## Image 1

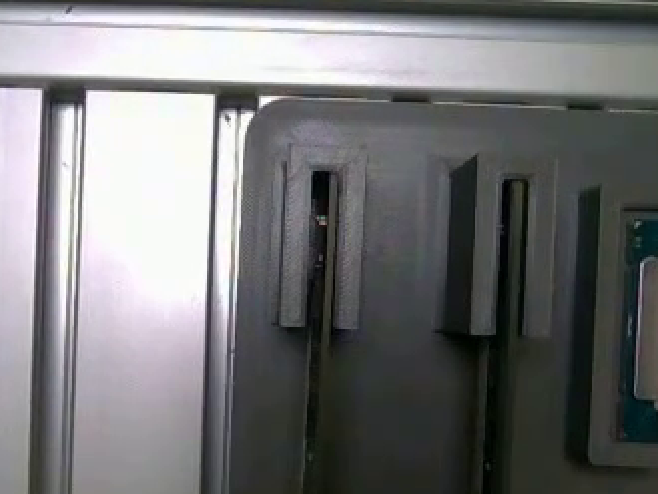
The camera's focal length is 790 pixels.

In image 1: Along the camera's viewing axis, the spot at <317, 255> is 16 cm out.
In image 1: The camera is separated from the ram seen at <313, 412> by 17 cm.
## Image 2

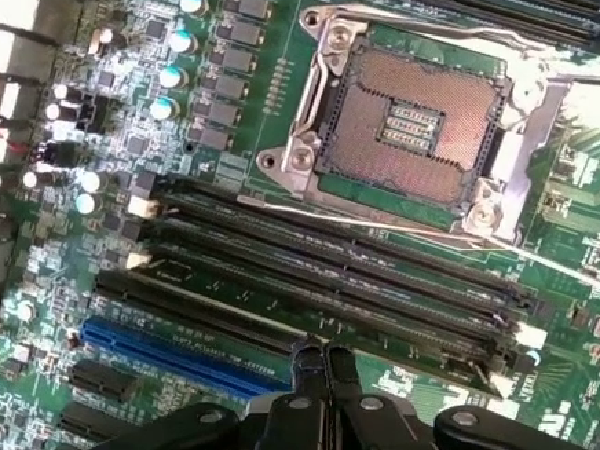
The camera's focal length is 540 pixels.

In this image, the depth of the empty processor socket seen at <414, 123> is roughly 20 cm.
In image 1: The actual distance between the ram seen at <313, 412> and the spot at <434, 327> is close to 3 cm.
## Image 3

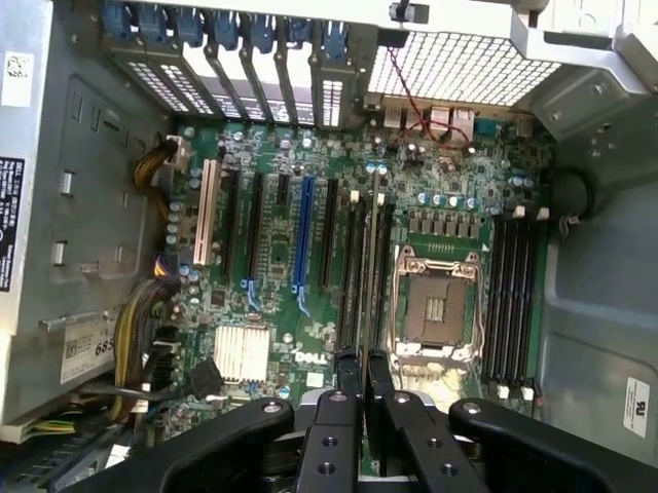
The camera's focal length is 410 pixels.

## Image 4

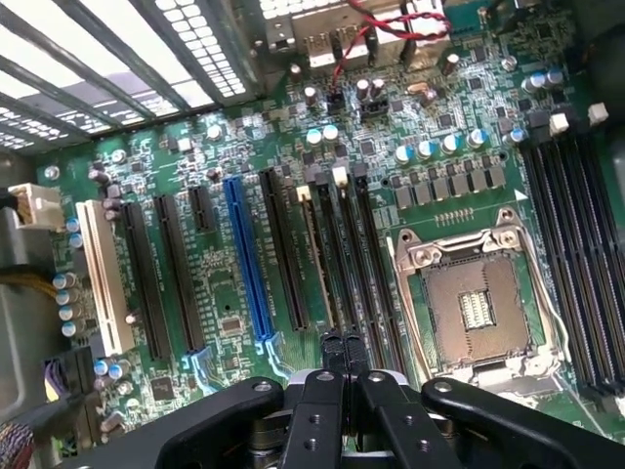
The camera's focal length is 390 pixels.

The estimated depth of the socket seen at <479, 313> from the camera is 21 cm.
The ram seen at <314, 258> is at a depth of 21 cm.
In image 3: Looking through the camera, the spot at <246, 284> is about 33 cm away.
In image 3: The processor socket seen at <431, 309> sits 34 cm from the camera.
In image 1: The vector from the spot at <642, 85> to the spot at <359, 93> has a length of 6 cm.
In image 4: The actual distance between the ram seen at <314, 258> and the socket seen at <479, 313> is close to 9 cm.
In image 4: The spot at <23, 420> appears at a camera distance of 15 cm.
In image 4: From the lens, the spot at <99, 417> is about 21 cm away.
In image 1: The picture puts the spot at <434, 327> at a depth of 17 cm.
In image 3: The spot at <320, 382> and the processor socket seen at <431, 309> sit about 11 cm from each other.
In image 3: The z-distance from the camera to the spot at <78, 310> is 24 cm.
